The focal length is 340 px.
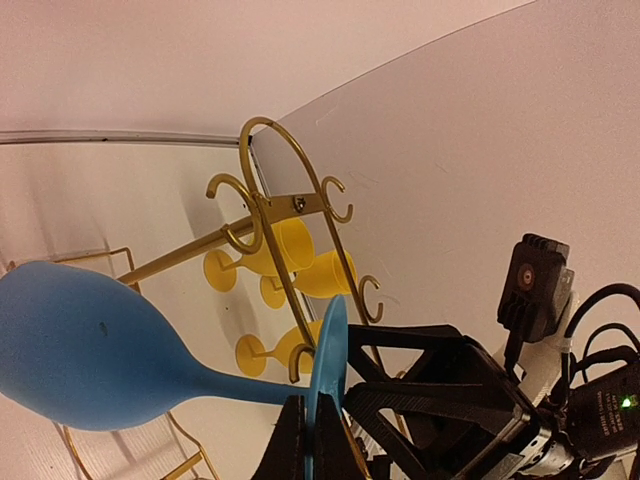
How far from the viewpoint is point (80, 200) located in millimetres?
379

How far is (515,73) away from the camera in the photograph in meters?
0.52

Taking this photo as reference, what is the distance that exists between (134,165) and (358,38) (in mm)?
412

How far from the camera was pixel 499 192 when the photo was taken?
0.58 m

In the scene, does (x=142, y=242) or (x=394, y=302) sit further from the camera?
(x=394, y=302)

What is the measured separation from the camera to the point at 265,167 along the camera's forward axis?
79.2cm

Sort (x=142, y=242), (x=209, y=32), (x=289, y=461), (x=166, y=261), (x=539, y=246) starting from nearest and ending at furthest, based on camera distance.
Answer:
(x=289, y=461) → (x=539, y=246) → (x=166, y=261) → (x=209, y=32) → (x=142, y=242)

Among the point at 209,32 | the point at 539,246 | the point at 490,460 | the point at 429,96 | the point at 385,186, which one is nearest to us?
the point at 490,460

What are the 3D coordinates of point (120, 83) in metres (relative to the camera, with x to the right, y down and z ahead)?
(-0.248, -0.196, 0.366)

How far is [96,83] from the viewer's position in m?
0.34

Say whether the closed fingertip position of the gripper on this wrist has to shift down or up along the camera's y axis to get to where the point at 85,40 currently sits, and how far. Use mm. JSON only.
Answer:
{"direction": "up", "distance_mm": 254}

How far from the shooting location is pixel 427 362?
0.19 m

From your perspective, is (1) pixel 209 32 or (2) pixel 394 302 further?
(2) pixel 394 302

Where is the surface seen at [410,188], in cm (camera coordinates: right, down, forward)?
(19.9, -9.1, 65.9)

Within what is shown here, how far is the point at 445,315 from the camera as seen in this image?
67.2cm

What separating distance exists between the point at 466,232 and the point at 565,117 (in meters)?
0.31

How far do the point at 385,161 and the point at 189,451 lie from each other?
621mm

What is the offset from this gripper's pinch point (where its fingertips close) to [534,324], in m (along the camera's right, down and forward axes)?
(0.116, -0.006, 0.053)

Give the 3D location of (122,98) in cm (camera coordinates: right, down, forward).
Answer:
(-26.2, -18.9, 39.9)

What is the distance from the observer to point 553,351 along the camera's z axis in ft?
0.48

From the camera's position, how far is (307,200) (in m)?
0.20

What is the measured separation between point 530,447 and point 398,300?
23.64 inches

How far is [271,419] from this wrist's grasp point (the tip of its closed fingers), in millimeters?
530

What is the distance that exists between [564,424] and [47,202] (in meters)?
0.55

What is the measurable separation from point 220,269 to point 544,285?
500 mm

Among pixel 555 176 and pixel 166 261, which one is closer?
pixel 166 261

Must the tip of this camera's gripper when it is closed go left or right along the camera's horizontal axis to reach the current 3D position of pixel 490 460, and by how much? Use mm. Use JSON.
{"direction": "right", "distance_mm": 87}
